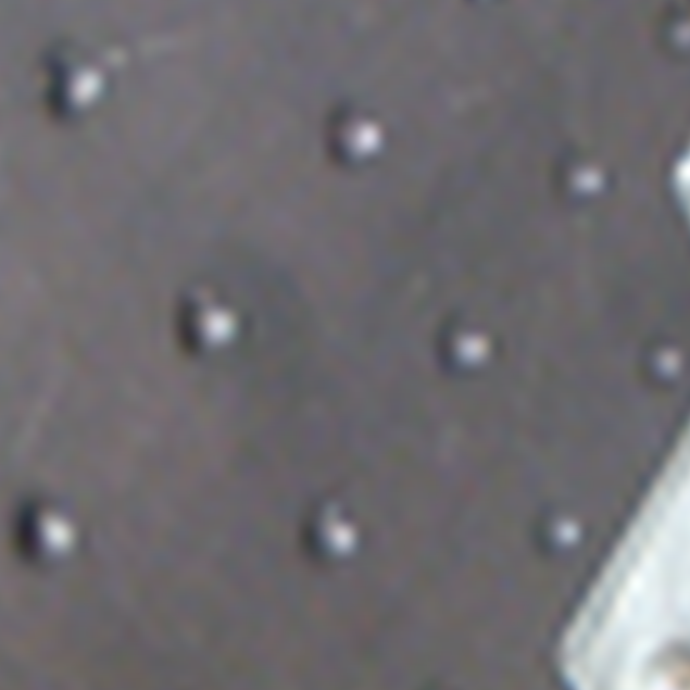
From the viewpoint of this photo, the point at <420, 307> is 158 mm away.
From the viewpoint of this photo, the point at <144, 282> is 140 mm away.
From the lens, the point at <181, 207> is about 142 mm away.
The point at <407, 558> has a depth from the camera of 159 mm.
